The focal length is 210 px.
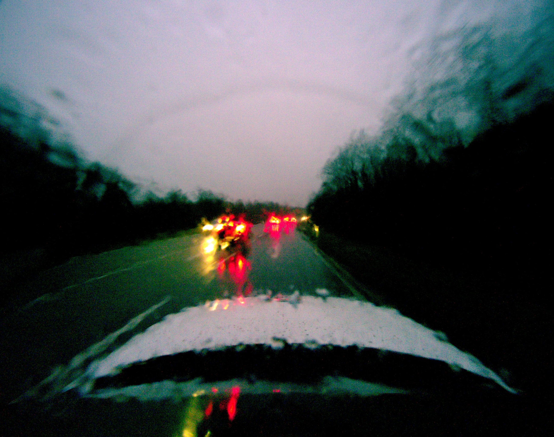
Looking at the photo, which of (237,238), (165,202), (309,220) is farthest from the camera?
(165,202)

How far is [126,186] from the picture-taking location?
109 feet

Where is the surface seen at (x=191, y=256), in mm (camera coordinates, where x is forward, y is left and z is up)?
(8707, 3753, -1640)

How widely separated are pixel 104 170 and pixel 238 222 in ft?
103

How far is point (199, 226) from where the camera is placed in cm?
3501

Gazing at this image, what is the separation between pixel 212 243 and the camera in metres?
11.4

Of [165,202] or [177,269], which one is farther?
[165,202]

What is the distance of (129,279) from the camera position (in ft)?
18.0

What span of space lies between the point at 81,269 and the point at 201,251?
424cm

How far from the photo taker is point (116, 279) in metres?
5.31

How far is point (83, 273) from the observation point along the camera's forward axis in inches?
238

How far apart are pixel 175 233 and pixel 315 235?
16.3 meters

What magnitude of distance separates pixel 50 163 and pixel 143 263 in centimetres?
2051

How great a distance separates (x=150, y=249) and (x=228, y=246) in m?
4.03

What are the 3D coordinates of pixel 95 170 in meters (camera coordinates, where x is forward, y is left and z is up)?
(30.47, 27.25, 6.85)

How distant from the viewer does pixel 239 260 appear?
1149 centimetres

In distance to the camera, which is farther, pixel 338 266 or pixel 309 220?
pixel 309 220

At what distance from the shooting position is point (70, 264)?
7460 millimetres

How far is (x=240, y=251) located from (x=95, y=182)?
32511 millimetres

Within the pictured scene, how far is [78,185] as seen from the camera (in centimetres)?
2553

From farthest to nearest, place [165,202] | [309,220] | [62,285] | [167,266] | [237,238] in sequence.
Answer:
[165,202]
[309,220]
[237,238]
[167,266]
[62,285]

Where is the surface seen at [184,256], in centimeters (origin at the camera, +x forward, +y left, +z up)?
(889, 411, -165)
